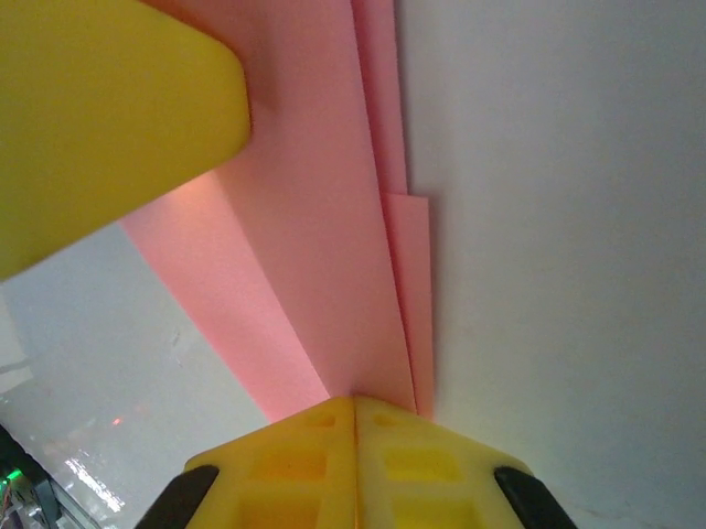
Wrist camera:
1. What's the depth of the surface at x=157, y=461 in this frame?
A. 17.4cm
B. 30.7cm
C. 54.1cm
A
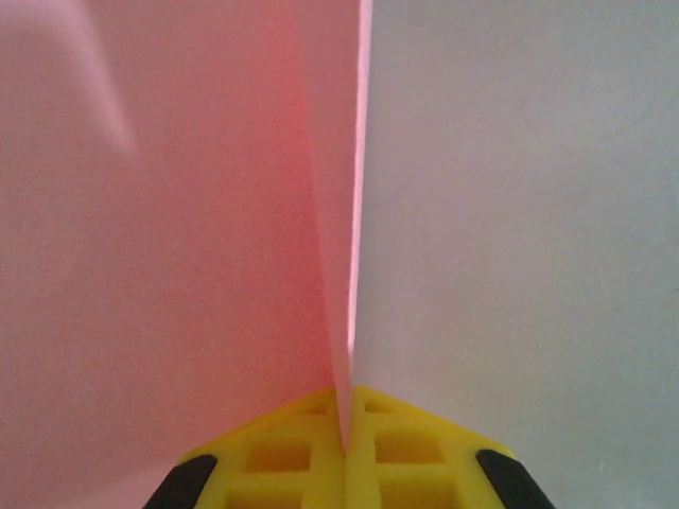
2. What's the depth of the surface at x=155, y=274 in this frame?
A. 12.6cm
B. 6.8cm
A
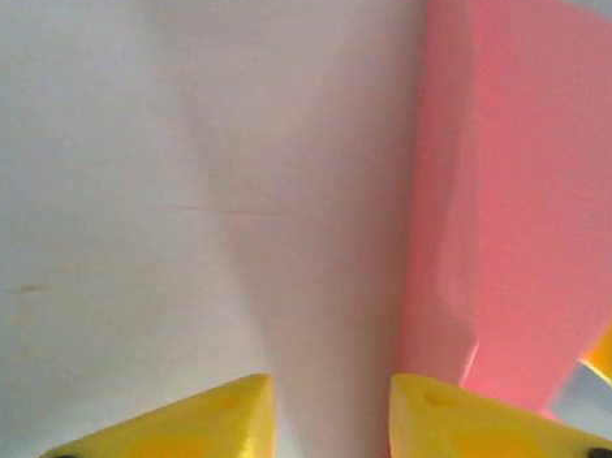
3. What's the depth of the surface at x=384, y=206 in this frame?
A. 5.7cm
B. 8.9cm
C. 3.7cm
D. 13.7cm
D
